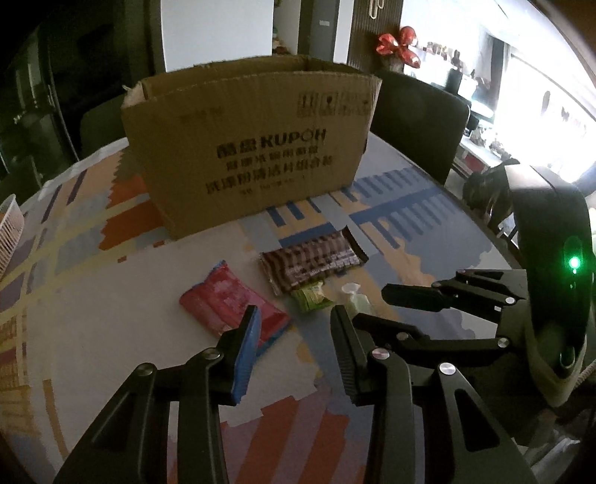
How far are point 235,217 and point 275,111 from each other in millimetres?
121

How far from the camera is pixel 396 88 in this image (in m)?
0.566

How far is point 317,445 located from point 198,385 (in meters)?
0.122

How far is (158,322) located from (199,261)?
2.86 inches

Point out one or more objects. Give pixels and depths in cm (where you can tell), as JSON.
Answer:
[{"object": "pale green wrapped candy", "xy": [356, 300], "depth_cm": 18.3}, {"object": "pink slatted basket", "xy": [9, 231]}, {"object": "red packet", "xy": [227, 309], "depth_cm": 16.8}, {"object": "small green-yellow packet", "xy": [311, 296], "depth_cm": 17.3}, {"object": "tall cardboard box", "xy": [253, 149], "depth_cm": 18.1}, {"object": "long brown striped packet", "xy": [313, 261], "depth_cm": 20.7}]

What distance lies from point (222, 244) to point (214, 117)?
12.4 cm

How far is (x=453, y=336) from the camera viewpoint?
0.173m

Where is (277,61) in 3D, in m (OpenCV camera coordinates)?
(-0.024, -0.256, 0.226)

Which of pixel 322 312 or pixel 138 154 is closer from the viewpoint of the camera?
pixel 138 154

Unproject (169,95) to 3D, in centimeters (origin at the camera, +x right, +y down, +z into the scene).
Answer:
(-8.5, -10.7, 11.0)

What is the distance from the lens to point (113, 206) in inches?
10.05

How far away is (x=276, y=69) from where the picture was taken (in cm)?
23.6

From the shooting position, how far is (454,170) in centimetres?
159.0

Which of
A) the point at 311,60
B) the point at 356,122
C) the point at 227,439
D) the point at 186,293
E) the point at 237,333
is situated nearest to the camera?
the point at 237,333

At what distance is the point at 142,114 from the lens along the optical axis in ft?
0.360

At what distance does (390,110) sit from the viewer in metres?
0.610

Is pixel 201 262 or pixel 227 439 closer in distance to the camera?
pixel 227 439

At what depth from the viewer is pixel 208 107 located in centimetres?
13.2
